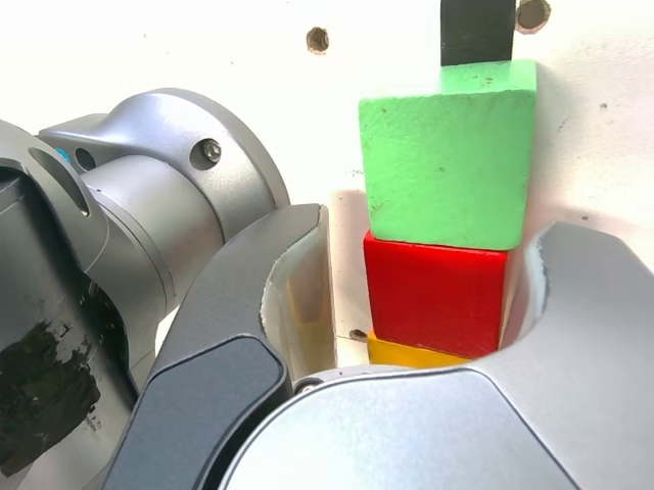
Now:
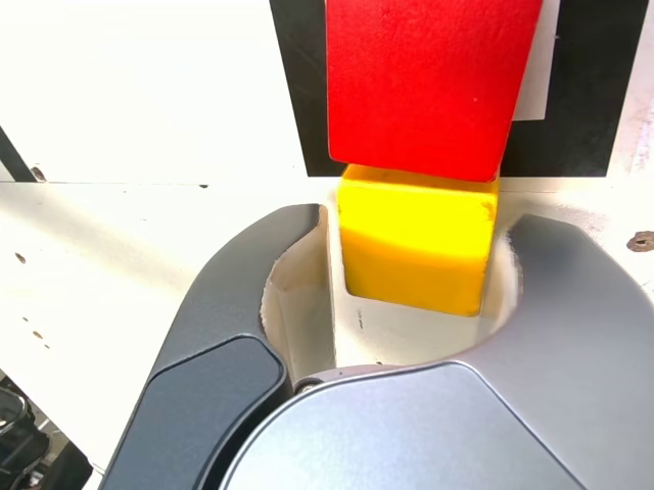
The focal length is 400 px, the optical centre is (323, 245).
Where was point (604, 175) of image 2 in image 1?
out of view
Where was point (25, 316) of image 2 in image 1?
hidden
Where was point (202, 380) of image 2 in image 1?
on the gripper
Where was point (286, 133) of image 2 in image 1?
out of view
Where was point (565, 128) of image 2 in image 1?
out of view
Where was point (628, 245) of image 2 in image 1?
out of view
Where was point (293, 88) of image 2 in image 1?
out of view
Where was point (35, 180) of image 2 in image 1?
hidden
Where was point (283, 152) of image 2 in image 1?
out of view
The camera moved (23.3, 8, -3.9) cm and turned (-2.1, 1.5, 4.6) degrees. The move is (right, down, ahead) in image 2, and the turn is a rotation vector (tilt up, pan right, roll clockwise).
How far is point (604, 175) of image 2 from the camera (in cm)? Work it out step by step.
Match in image 1: out of view, so can't triangulate
Estimated depth ≈ 11.7 cm
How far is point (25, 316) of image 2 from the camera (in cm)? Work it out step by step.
Match in image 1: hidden, so can't triangulate
Estimated depth ≈ 34.9 cm
